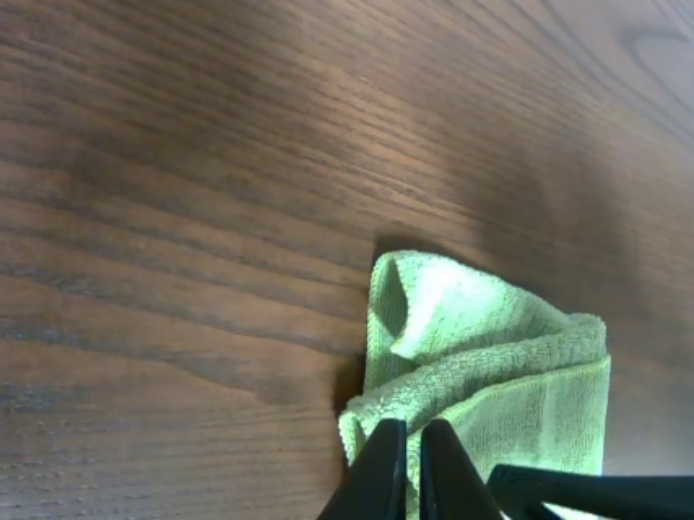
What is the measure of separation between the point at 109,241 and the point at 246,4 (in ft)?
0.327

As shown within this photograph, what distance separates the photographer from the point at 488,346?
0.226 meters

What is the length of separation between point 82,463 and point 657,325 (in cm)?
34.9

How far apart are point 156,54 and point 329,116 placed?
0.066 m

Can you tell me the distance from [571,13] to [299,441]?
0.292m

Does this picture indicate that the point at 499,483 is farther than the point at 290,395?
No

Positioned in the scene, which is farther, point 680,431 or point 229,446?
point 680,431

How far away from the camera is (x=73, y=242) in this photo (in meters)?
0.168

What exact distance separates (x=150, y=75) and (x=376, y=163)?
0.092 meters

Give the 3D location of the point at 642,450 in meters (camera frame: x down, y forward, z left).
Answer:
(0.129, 0.333, -0.199)

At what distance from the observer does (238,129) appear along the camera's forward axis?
7.72 inches

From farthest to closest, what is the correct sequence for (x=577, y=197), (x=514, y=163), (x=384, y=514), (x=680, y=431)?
1. (x=680, y=431)
2. (x=577, y=197)
3. (x=514, y=163)
4. (x=384, y=514)

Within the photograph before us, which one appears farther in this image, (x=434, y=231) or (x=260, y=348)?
(x=434, y=231)

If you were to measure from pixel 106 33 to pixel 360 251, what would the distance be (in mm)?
115

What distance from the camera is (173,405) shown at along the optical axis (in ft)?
0.591

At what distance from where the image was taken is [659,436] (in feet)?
1.128

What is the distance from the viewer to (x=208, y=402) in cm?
18.6

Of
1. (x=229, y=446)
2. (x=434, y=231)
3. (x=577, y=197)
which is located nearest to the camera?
(x=229, y=446)

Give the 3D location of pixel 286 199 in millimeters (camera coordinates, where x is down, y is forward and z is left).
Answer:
(-23, 205, 22)

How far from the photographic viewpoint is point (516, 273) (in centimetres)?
27.3

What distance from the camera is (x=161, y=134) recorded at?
18.2 cm

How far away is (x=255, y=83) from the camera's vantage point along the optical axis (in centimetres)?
20.0

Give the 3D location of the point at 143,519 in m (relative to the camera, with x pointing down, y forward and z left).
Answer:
(0.082, 0.174, 0.063)
